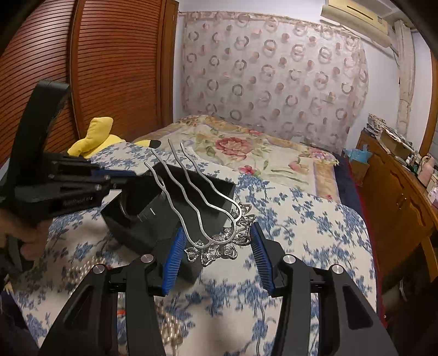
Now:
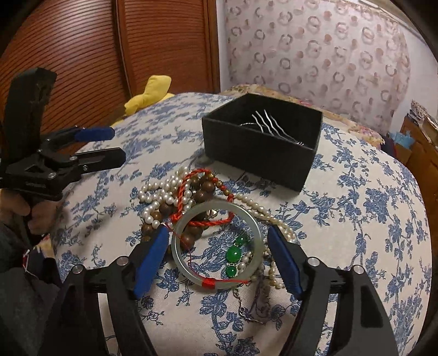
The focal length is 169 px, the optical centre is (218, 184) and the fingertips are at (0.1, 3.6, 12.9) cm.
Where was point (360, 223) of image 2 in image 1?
[264, 308]
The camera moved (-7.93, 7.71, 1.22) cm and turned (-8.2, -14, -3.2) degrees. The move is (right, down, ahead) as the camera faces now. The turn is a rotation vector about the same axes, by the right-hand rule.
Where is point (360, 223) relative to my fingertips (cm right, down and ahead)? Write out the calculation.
In image 1: (264, 308)
Lens distortion: too large to triangulate
Depth by eye ≈ 13.4 cm
Right of the camera ≈ 15.9 cm
Down from the camera ≈ 4.3 cm
From the fingertips = (right, down, depth) − fingertips = (15.9, 4.3, 13.4) − (0.1, 3.6, 12.9) = (15.8, 0.7, 0.5) cm
Would closing now pinch that exact spot? no
